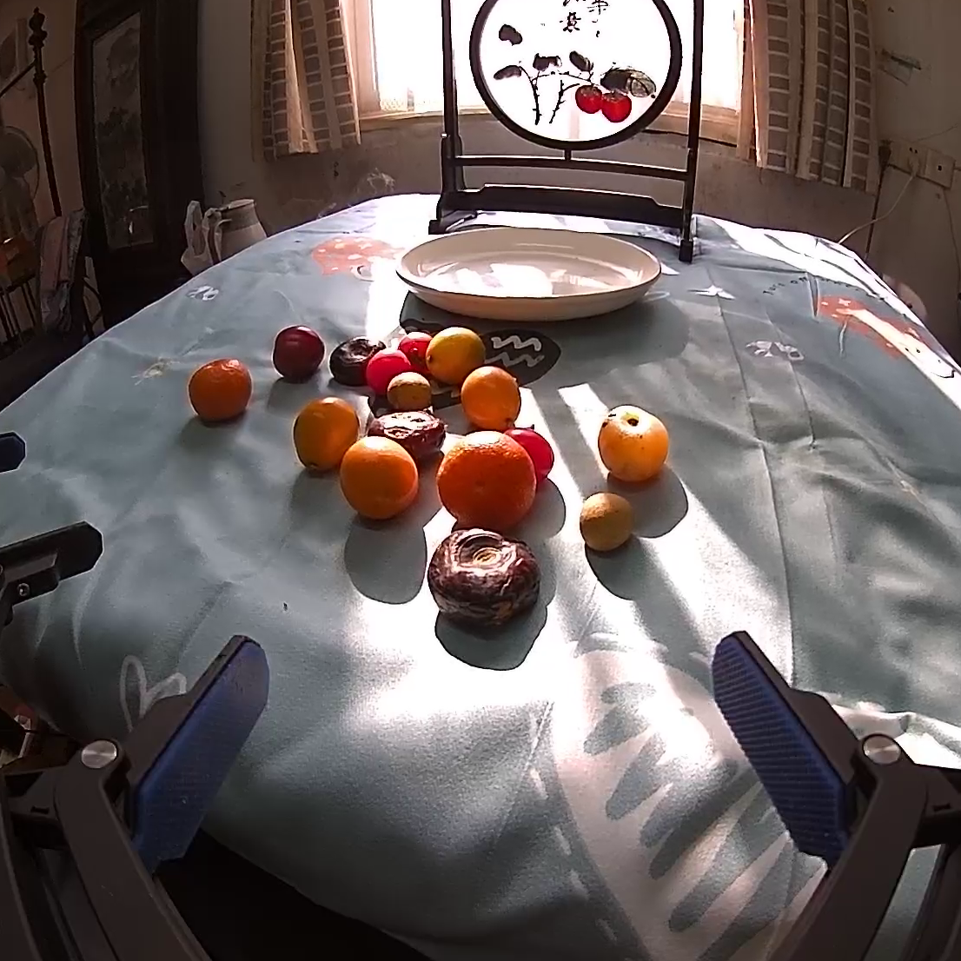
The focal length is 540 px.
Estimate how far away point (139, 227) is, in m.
1.389
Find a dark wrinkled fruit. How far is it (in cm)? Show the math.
Location: (482, 576)
Edges: (427, 577), (540, 577)
Size in pixels = 540 − 427 = 113 px
Actual size ≈ 4.4 cm
Distance = focal length × actual size ÷ size in pixels = 540 × 4.4 ÷ 113 = 21.0 cm
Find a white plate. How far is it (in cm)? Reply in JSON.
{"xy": [487, 274], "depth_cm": 52.8}
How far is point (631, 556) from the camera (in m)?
0.234
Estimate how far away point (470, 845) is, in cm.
13.2
